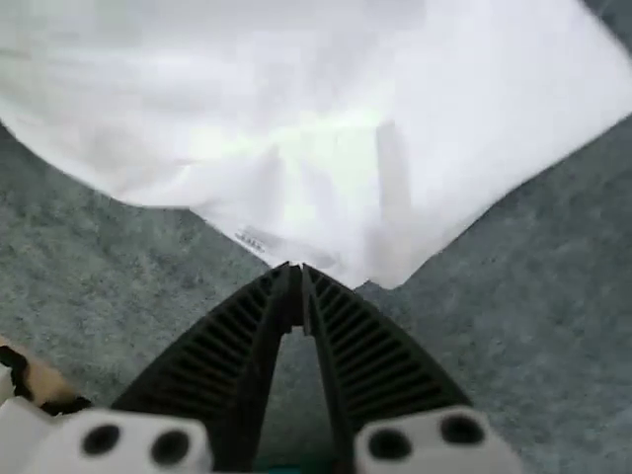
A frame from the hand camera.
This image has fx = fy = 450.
Tell me how far into the scene the spot at pixel (x=621, y=32) sits, measured from the camera. Measure in centimeters.

15.1

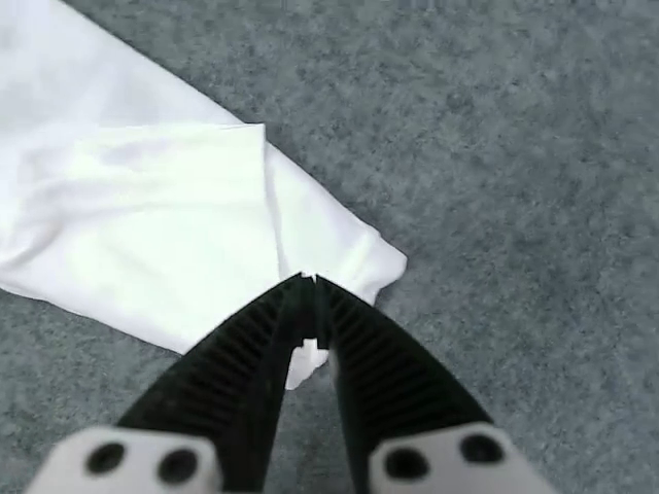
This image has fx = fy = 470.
Tell me how far into the scene the spot at pixel (x=298, y=85) sits, measured from the camera. Measure in centimeters.

22.4

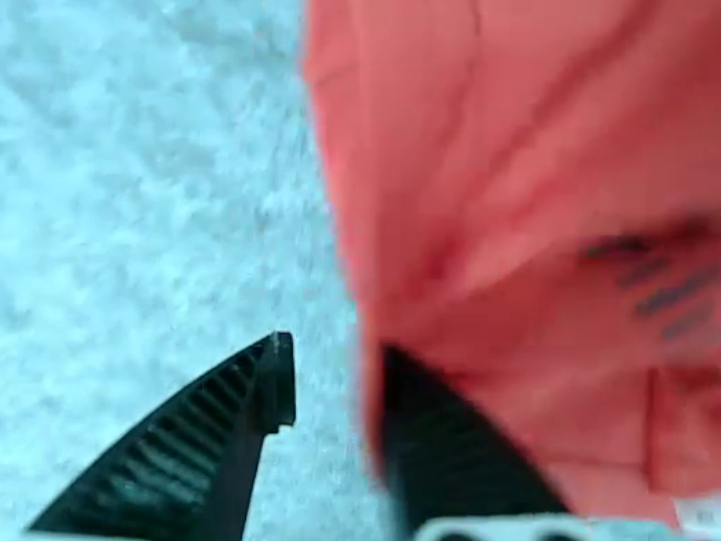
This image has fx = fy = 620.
Tell me how far into the scene the spot at pixel (x=435, y=247) sits, measured from the camera. Measure in centimeters.

14.9

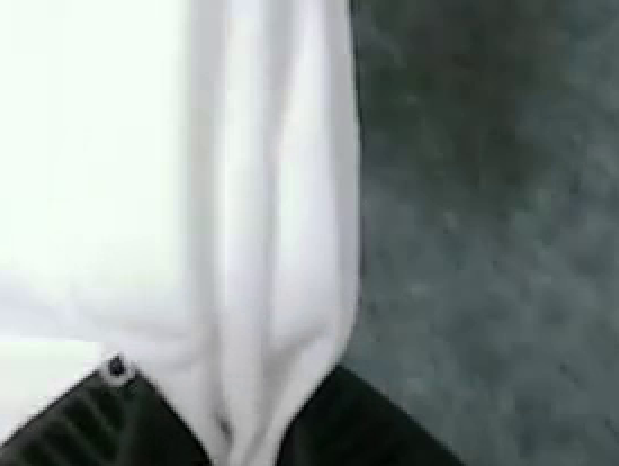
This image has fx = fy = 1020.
Tell me how far into the scene the spot at pixel (x=487, y=226) sits, measured from the camera. Measure in centimeters.

19.0

